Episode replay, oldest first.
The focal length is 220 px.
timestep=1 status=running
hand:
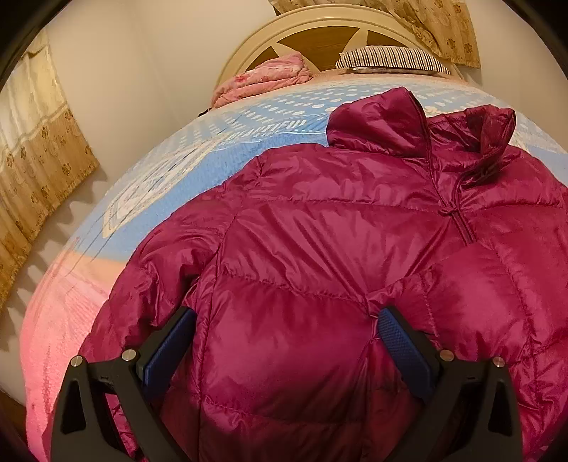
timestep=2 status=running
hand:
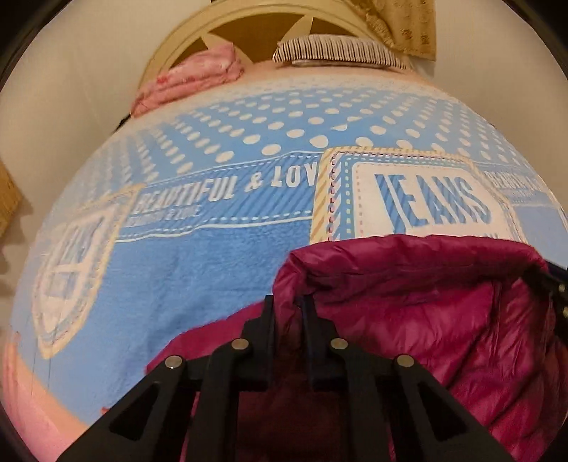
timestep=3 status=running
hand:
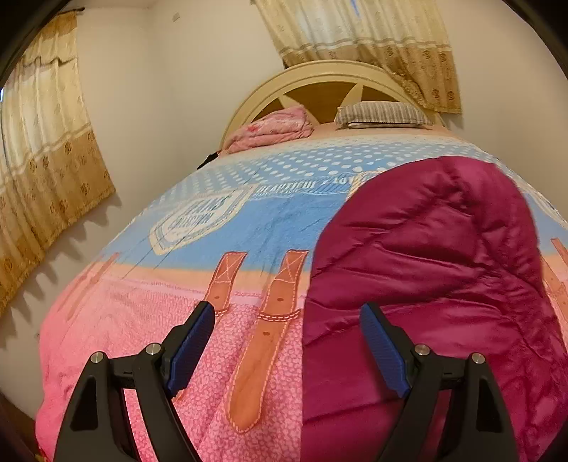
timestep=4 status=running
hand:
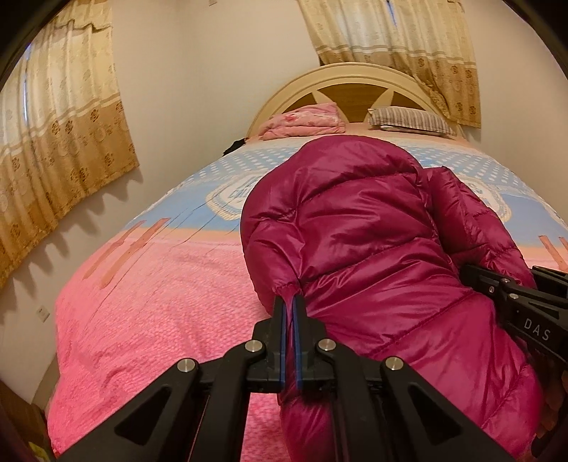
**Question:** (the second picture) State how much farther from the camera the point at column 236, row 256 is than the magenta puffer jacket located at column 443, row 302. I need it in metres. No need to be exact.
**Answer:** Roughly 0.07 m

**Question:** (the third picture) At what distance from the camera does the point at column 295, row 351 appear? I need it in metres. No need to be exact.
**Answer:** Roughly 0.21 m

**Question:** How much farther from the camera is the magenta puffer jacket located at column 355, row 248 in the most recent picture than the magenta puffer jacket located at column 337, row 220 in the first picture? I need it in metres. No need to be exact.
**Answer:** 0.03 m

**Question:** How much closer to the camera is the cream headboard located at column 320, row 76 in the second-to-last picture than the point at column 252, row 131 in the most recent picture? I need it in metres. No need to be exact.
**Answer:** 0.53 m

